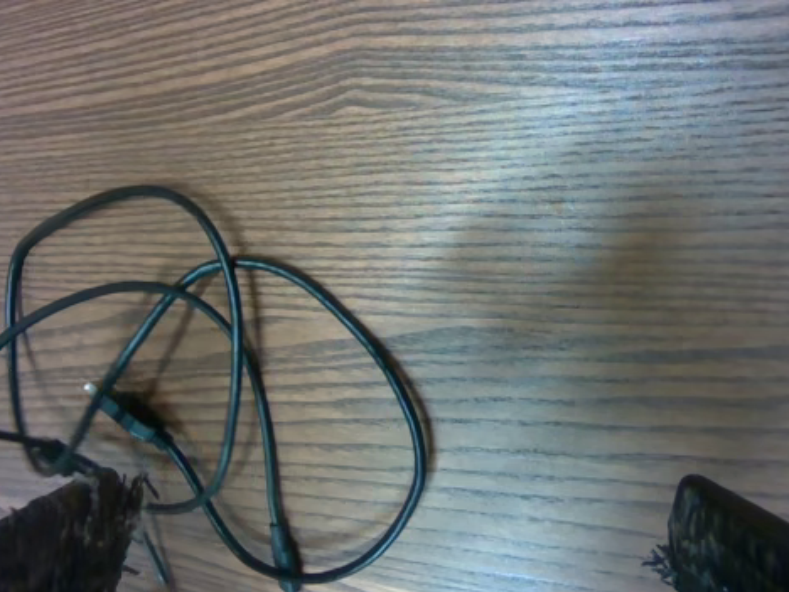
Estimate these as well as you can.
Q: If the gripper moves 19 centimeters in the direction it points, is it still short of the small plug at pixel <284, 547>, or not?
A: No
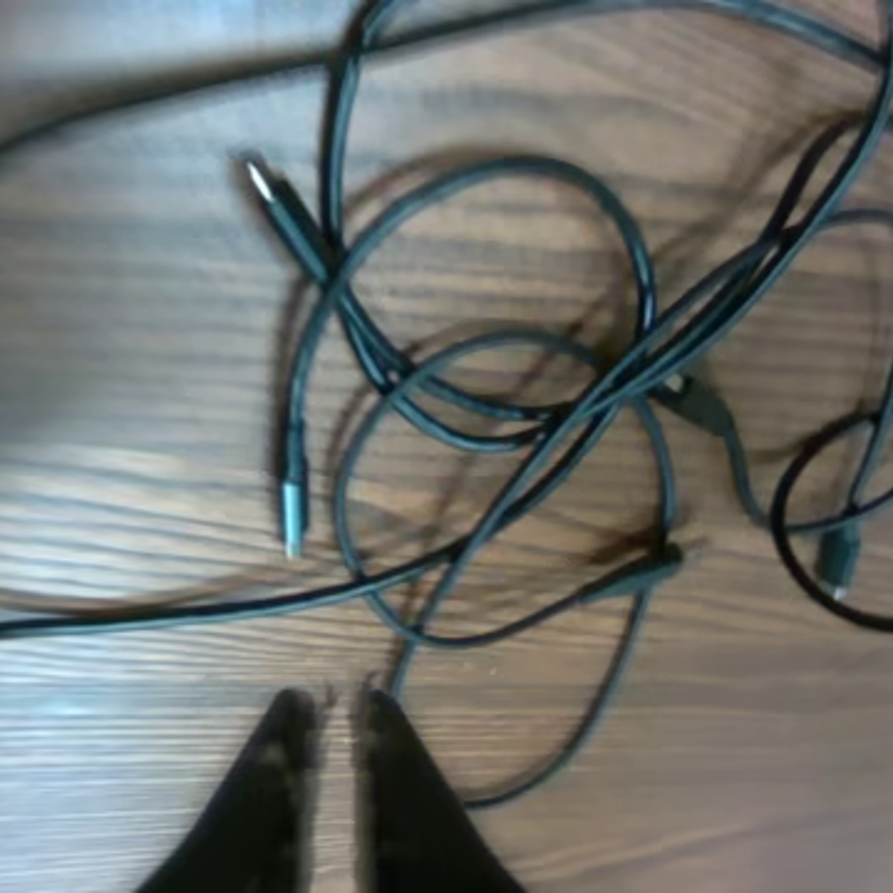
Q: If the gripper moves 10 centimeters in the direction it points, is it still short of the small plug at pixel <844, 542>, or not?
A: Yes
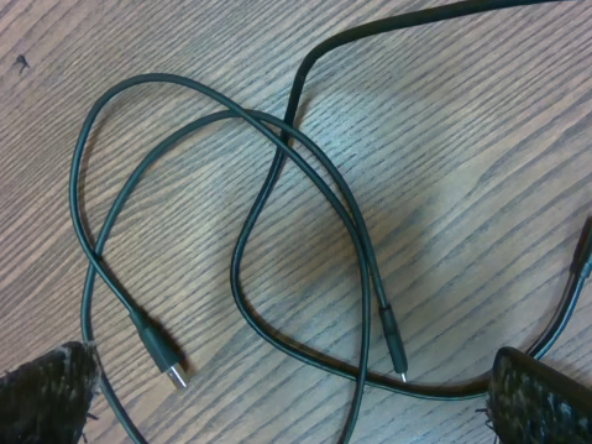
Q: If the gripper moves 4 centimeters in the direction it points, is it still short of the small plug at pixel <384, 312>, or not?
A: Yes
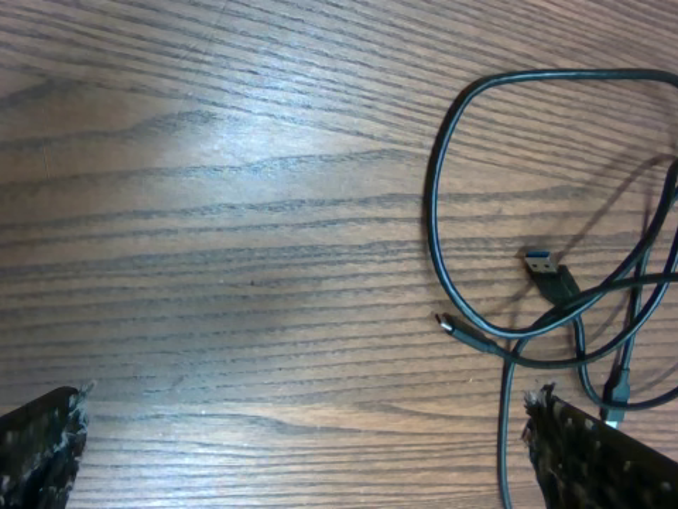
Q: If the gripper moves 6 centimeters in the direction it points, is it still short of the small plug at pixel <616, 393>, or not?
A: Yes
